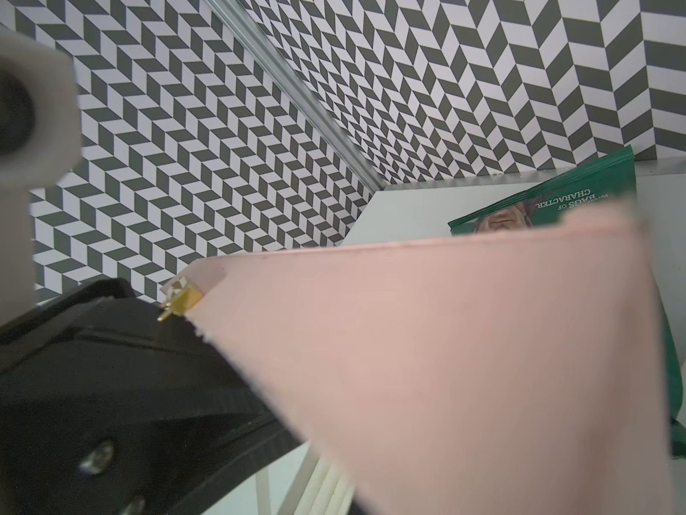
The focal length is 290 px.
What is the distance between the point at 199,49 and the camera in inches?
20.16

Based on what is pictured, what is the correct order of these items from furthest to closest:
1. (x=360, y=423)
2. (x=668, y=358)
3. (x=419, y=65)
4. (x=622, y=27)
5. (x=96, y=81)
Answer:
1. (x=96, y=81)
2. (x=419, y=65)
3. (x=622, y=27)
4. (x=668, y=358)
5. (x=360, y=423)

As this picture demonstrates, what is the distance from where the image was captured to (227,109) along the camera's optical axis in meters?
0.54

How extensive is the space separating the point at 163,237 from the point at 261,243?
0.16m

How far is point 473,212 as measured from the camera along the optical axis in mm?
369

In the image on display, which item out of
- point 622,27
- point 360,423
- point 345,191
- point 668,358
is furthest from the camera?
point 345,191

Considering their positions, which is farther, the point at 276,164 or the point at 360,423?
the point at 276,164

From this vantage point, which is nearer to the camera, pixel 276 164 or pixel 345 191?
pixel 276 164

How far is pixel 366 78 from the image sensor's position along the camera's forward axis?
42.1 centimetres

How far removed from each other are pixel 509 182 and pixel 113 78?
22.88 inches

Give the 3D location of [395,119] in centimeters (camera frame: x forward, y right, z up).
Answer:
(44.9, 8.6, 20.0)

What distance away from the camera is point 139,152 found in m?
0.49

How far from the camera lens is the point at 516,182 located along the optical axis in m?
0.35

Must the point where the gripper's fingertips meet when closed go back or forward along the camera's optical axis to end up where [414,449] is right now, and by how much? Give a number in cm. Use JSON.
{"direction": "back", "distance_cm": 4.4}

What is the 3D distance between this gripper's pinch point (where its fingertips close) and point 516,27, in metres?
0.32

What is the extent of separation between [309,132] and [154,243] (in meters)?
0.35

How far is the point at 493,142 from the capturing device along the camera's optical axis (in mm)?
352

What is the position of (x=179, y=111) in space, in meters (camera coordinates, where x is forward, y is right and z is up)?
(0.510, -0.263, 0.222)

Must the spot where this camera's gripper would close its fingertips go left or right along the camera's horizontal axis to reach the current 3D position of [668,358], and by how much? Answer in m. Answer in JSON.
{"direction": "right", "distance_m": 0.210}

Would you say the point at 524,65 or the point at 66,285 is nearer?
the point at 524,65

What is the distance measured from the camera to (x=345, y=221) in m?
0.69

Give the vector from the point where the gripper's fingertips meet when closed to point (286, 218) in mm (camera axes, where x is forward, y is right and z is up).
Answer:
(530, -125, 129)

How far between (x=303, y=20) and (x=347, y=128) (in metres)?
0.18

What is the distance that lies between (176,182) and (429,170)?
0.43 metres

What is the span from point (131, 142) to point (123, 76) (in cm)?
8.5

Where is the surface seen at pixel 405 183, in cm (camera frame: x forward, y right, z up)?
(57.8, 13.1, 14.0)

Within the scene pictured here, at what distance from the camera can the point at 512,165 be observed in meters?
0.36
